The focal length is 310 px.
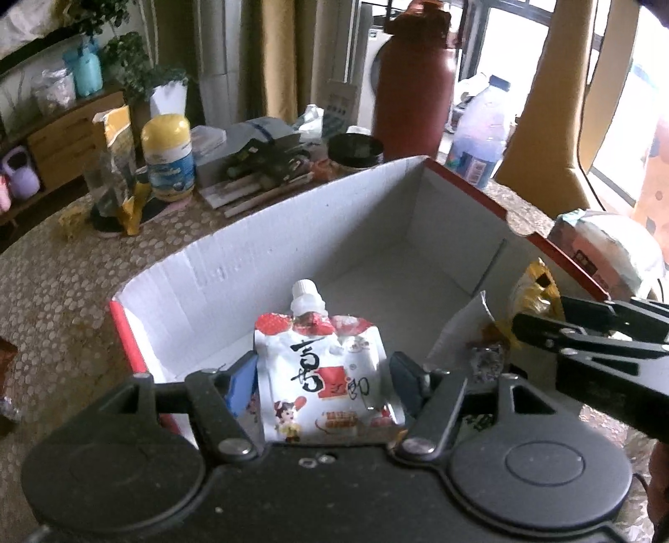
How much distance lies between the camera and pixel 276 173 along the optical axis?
0.38 metres

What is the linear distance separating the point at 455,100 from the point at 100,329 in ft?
8.03

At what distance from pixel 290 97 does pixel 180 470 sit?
157.6cm

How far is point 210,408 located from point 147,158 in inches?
13.51

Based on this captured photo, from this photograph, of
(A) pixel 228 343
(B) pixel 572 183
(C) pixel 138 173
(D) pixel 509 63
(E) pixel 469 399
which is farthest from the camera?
(D) pixel 509 63

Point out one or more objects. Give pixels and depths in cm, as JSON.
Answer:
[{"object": "open cardboard box", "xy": [293, 234], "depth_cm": 21.8}, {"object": "yellow packet", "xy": [540, 293], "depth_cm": 16.7}, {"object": "yellow-capped jar", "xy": [167, 159], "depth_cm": 30.7}]

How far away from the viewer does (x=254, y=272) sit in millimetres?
213

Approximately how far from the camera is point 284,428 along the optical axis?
0.12 meters

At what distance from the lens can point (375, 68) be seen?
132.1 centimetres

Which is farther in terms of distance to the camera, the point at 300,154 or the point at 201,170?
the point at 300,154

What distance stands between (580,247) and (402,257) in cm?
22.6

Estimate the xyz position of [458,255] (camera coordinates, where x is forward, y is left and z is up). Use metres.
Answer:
(0.282, -0.125, 0.028)

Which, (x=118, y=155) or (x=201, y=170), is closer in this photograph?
(x=118, y=155)

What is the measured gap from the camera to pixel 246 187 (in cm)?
37.8

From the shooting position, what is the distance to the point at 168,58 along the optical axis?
1.06m

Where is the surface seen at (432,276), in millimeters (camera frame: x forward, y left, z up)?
(306, -107, 8)

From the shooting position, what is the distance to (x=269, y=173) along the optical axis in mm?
381

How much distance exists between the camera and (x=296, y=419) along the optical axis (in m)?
0.12
